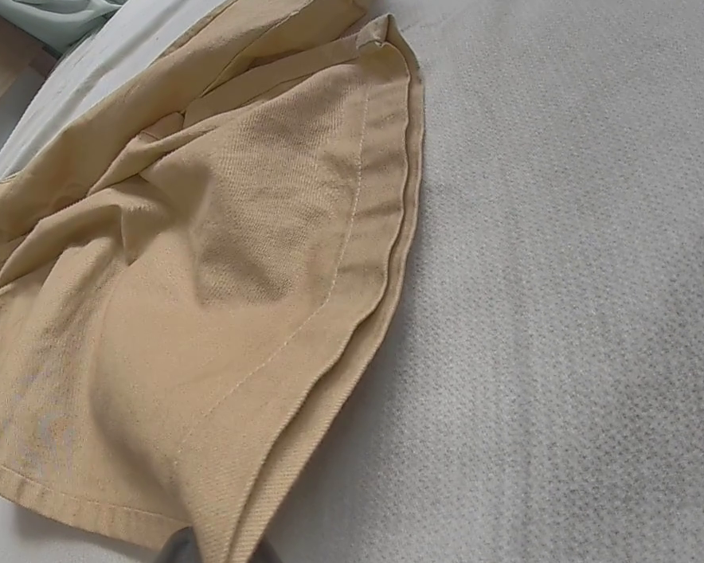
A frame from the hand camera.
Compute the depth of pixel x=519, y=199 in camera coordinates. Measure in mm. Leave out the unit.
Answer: 123
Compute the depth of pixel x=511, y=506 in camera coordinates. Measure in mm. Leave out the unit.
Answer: 84
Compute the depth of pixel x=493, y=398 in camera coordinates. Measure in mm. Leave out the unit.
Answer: 99
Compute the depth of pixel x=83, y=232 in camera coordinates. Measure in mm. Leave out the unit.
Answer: 220
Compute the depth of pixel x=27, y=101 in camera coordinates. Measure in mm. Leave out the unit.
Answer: 953
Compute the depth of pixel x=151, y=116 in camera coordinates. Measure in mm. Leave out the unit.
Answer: 209
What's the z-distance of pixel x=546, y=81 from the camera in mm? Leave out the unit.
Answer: 140
